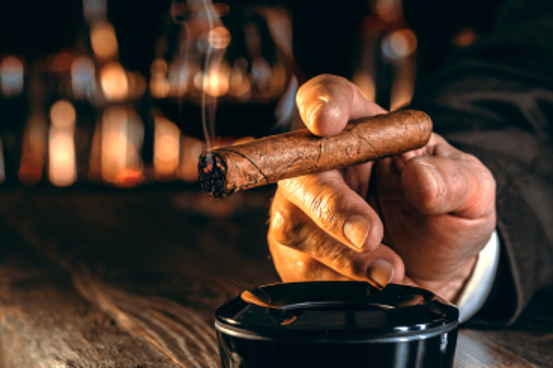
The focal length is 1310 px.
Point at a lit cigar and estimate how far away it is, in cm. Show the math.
Position in the image: (310, 152)
Opposite edges: (199, 176), (430, 125)
Span in the image = √((430 − 199)² + (176 − 125)²) = 237 px
Real span ≈ 11.1 cm
Distance = focal length × real span / span in the image = 1310 × 11.1 / 237 = 61.4 cm
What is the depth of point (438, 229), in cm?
67.7
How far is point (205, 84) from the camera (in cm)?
104.5
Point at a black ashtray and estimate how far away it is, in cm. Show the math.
Position in the image: (335, 347)
Opposite edges: (221, 347), (453, 347)
Span in the image = 453 − 221 = 232 px
Real span ≈ 9.4 cm
Distance = focal length × real span / span in the image = 1310 × 9.4 / 232 = 53.1 cm
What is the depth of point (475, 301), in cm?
70.9
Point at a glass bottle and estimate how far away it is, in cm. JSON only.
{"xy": [386, 38], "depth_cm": 167.4}
